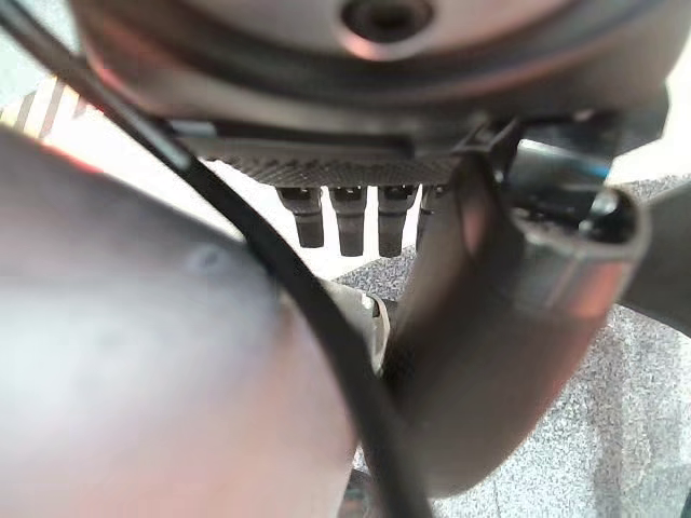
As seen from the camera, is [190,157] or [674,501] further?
[674,501]

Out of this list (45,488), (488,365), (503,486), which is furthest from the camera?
(503,486)

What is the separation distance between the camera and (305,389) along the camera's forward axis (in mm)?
77

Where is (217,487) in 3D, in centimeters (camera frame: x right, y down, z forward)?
(-2.6, 3.8, 5.8)

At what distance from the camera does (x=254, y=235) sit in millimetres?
74

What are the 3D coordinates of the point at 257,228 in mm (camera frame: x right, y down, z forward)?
(-24, -10, 74)

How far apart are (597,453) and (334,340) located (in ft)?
2.111

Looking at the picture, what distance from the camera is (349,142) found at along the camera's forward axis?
60 millimetres

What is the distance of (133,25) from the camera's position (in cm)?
4.4

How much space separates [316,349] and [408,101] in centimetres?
5.6

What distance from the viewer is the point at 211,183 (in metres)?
0.064

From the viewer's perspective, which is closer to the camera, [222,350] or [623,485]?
[222,350]

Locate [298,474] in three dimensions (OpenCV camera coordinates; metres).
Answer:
(-0.015, 0.047, 0.076)

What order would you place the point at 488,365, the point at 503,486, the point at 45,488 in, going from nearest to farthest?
the point at 45,488 < the point at 488,365 < the point at 503,486

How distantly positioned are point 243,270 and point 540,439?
596 millimetres

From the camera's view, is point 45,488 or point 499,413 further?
point 499,413

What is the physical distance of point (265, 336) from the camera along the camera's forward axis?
0.070 m

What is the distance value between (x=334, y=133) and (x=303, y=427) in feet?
0.212

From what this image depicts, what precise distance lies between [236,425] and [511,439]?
0.065 metres

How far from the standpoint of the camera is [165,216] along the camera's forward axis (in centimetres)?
6.5

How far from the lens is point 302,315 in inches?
3.02

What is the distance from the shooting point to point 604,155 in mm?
52

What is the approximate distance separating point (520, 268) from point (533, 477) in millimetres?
604
